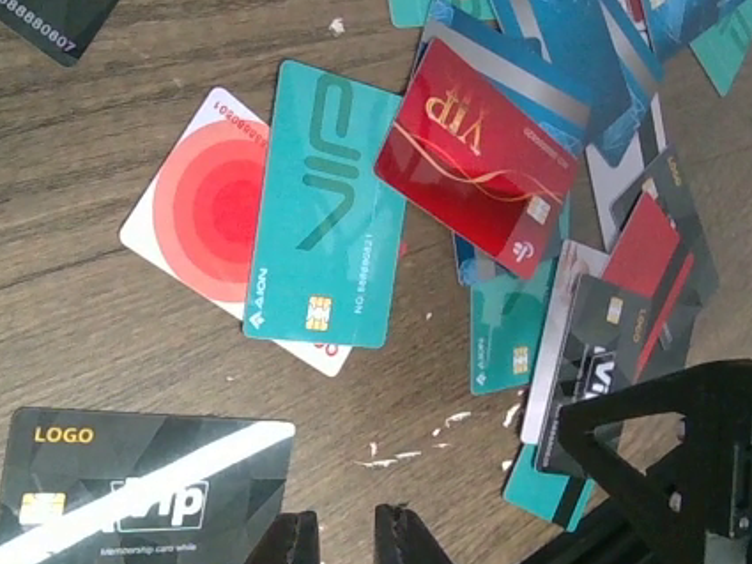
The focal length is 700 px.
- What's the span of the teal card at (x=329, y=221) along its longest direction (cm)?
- 8.6 cm
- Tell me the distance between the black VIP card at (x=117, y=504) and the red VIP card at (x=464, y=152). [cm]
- 16.4 cm
